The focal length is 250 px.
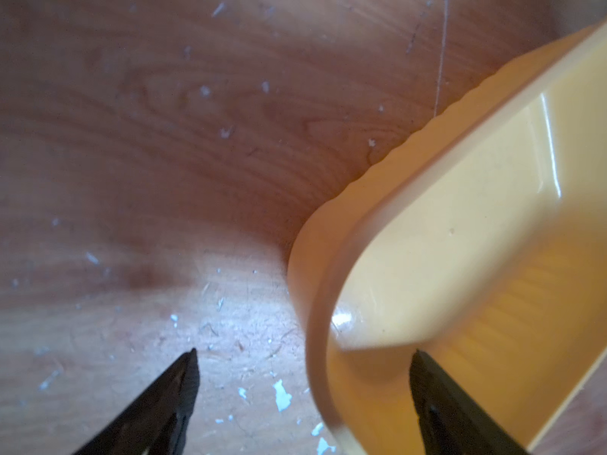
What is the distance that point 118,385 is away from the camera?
4.73 inches

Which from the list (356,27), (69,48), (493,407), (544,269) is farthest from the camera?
(544,269)

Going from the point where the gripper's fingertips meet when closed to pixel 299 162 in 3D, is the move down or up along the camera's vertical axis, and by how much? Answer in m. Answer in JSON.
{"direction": "up", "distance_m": 0.079}

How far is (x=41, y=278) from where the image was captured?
10.2 cm

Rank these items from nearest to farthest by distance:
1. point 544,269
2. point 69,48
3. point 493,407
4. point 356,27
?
point 69,48
point 356,27
point 493,407
point 544,269

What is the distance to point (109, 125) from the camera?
100mm

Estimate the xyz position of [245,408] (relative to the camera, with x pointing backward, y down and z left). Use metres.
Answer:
(-0.147, 0.095, 0.033)

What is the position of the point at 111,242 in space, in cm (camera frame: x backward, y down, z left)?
(-10.8, 0.6, 8.1)

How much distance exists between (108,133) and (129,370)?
99 mm

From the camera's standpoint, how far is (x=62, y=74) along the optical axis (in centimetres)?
9.2

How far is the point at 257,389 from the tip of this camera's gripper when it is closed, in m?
0.07

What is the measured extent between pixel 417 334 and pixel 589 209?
0.534 feet

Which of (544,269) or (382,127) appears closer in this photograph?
(382,127)

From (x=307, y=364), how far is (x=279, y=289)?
61mm

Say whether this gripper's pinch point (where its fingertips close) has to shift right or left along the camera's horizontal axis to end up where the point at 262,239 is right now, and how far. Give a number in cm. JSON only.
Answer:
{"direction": "left", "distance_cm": 2.1}

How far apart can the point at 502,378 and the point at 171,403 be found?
0.642ft

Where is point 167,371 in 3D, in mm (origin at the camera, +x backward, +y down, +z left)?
(-82, 42, 43)

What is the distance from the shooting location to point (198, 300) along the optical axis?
126 millimetres

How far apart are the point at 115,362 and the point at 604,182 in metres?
0.32

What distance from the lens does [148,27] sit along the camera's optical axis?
98mm

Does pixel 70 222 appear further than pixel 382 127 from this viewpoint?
No

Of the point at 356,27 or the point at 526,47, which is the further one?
the point at 526,47

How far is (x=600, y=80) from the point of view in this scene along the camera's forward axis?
15.8 centimetres

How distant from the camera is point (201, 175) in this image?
11.5 cm

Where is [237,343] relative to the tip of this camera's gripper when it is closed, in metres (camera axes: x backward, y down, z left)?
(-0.041, 0.010, 0.036)

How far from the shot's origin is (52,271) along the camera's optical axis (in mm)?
103

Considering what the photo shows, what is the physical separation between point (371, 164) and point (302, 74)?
0.190 feet
